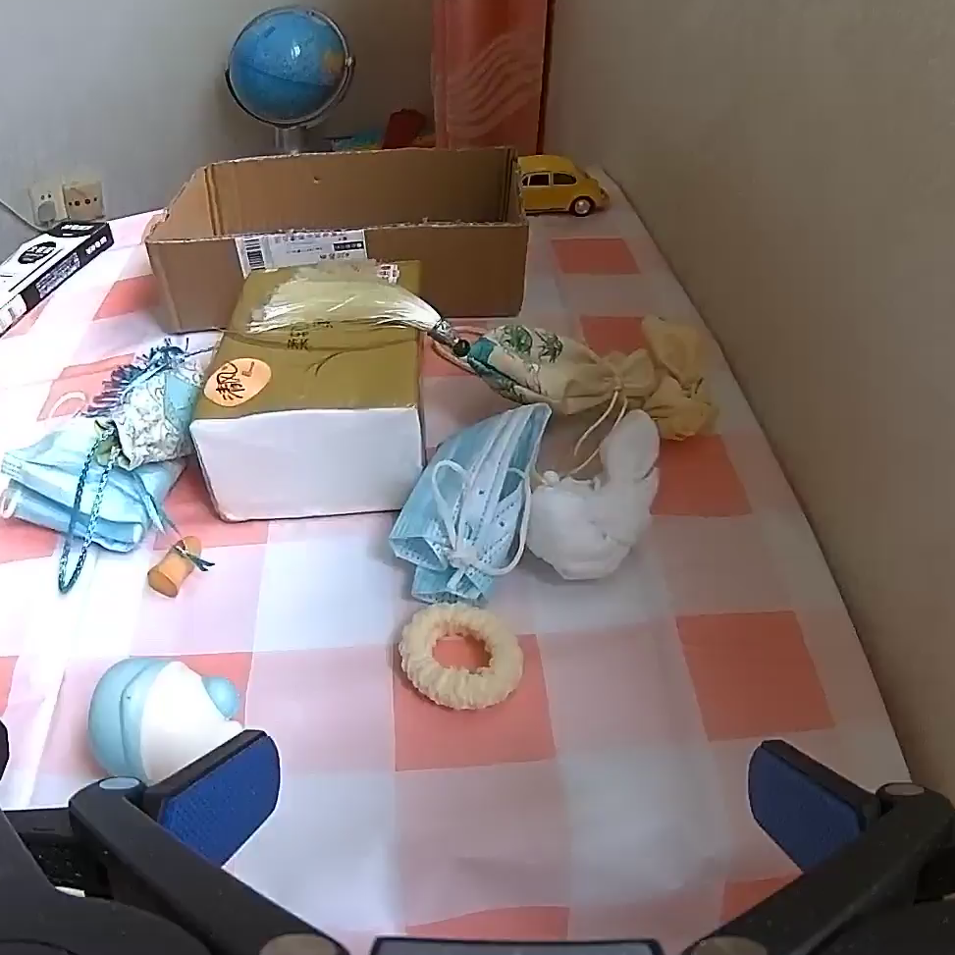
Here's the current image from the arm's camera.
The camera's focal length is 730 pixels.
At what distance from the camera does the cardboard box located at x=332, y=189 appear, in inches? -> That's 18.3 in.
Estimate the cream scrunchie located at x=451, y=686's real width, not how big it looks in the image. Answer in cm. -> About 4.3 cm, judging by the image.
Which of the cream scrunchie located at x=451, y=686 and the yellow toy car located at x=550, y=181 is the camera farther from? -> the yellow toy car
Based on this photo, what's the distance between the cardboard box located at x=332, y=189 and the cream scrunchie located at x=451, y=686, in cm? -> Straight line: 39.7 cm.
